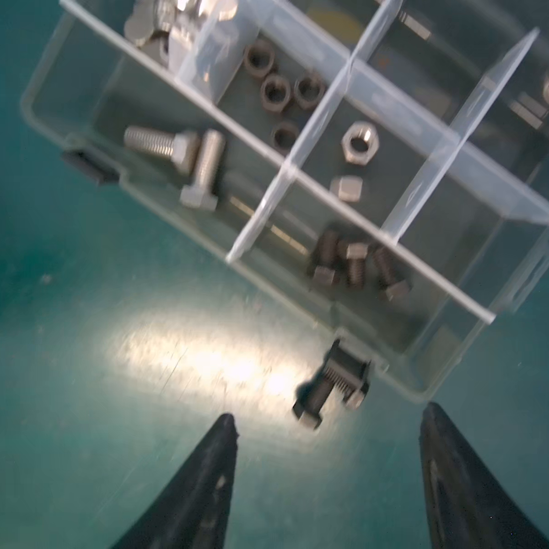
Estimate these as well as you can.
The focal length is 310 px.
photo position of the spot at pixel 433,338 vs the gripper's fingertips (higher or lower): Higher.
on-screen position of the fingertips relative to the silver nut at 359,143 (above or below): Below.
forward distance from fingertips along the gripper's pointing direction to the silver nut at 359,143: 165 millimeters.
